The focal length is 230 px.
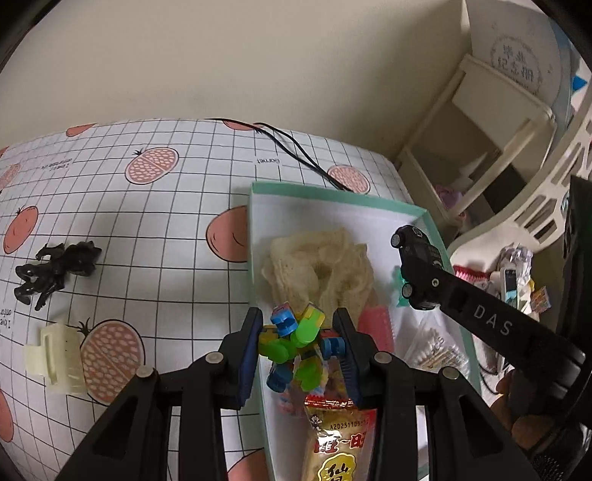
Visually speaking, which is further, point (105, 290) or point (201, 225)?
point (201, 225)

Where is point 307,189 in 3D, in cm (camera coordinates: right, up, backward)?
(1.2, 5.1, -22.8)

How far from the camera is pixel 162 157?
0.235m

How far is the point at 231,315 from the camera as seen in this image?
16.8 cm

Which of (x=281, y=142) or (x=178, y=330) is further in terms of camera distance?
(x=281, y=142)

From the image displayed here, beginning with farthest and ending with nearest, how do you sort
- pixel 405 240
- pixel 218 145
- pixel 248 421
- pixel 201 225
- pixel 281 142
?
pixel 281 142, pixel 218 145, pixel 201 225, pixel 405 240, pixel 248 421

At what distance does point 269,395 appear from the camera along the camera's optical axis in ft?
0.454

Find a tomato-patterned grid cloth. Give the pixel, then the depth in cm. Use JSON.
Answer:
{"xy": [144, 221], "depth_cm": 18.6}

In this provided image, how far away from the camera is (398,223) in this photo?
0.283 m

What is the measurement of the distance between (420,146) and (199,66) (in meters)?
0.467

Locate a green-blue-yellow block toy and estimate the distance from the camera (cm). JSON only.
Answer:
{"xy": [296, 345], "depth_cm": 9.2}

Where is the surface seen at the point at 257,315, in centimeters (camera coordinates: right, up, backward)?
(-1.8, -3.5, -10.4)

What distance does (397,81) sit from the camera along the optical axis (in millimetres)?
331

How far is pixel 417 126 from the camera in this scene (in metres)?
0.412

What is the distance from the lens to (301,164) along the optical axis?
0.980 ft

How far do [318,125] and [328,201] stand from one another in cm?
24.8

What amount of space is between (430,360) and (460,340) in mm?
81

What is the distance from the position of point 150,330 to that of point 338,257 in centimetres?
15.0

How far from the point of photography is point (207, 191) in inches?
8.94
